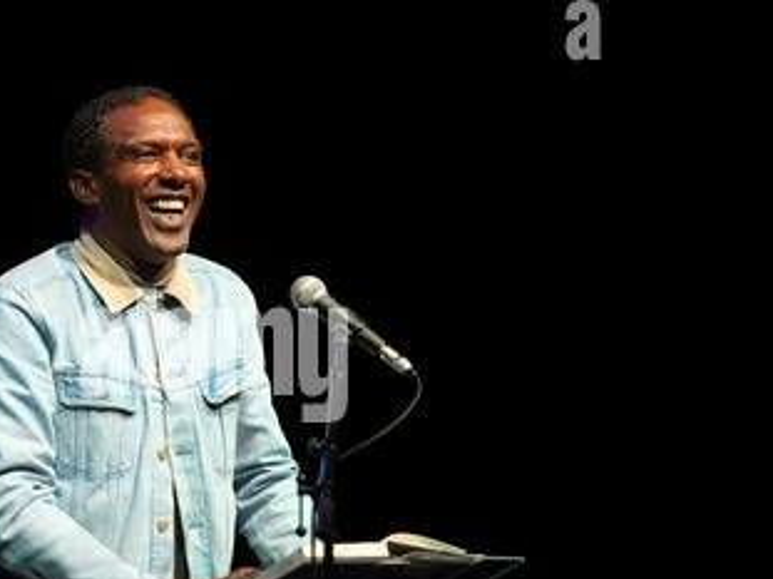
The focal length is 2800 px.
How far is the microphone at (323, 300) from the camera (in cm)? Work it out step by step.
Edge pixels: (289, 286), (413, 366)
Real size across the view ~ 26.3 cm
Apparent size = sqrt((413 - 289)**2 + (366 - 286)**2) = 148 px
Distance from the camera = focal length * real size / apparent size = 2800 * 26.3 / 148 = 497.6 cm
